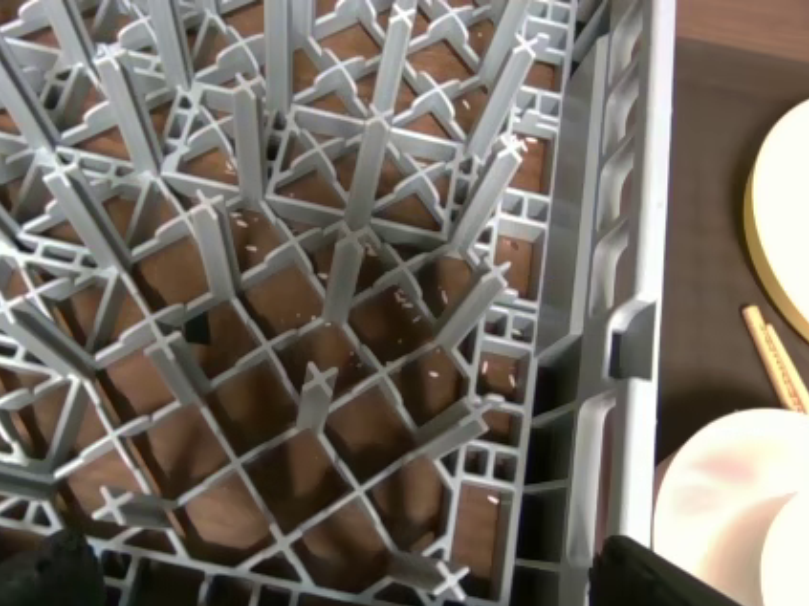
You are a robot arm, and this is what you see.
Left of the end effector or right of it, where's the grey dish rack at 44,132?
left
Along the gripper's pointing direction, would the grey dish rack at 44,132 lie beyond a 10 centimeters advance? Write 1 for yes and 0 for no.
1
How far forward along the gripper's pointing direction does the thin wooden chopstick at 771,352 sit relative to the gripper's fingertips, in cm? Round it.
about 21 centimeters
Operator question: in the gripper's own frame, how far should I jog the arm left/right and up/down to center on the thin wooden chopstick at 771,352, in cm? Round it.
22 centimeters to the right and 7 centimeters down
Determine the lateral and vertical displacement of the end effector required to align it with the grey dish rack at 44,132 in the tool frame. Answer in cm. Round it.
15 centimeters to the left and 3 centimeters up
